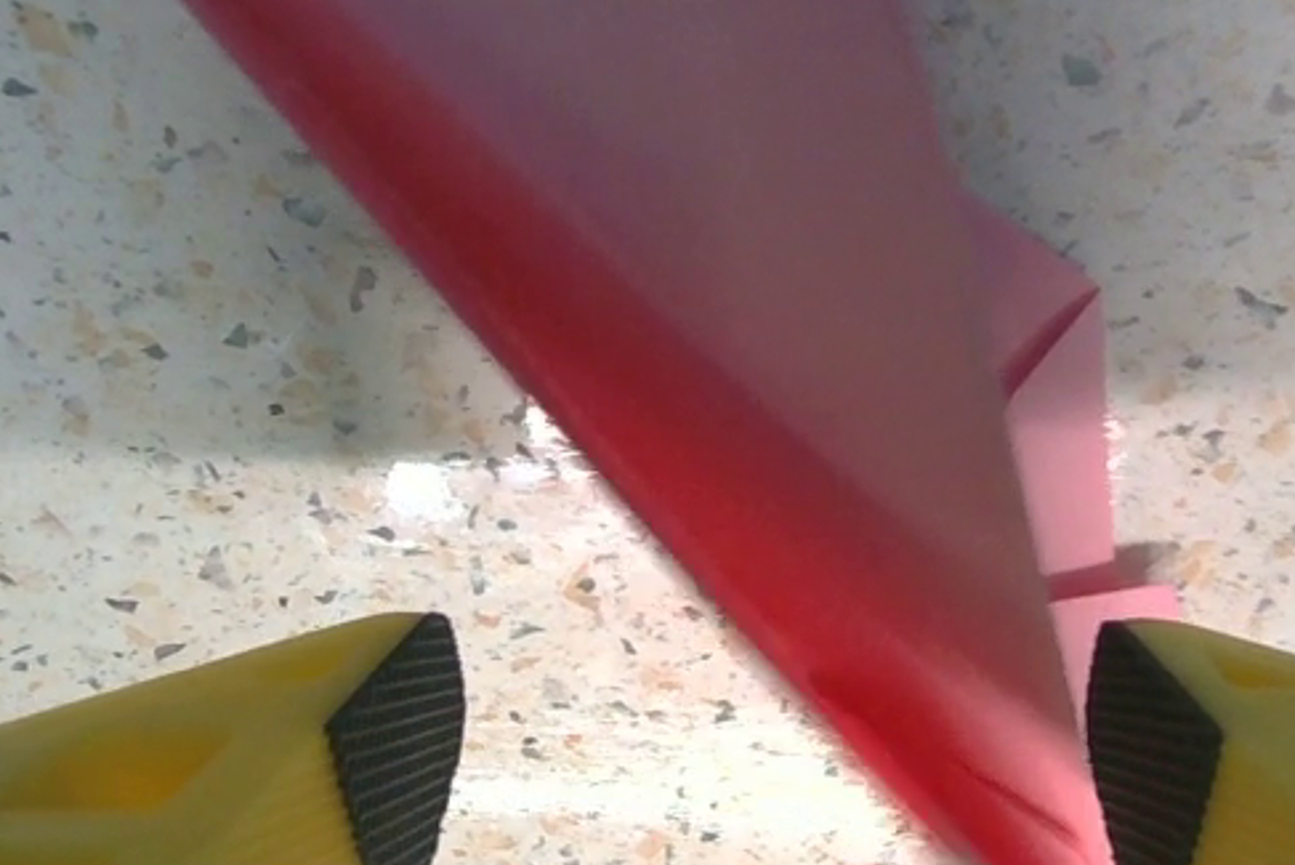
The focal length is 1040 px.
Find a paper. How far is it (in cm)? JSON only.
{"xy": [588, 35], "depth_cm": 9.4}
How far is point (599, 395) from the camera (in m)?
0.11
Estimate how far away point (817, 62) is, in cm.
9.7
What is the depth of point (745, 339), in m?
0.11
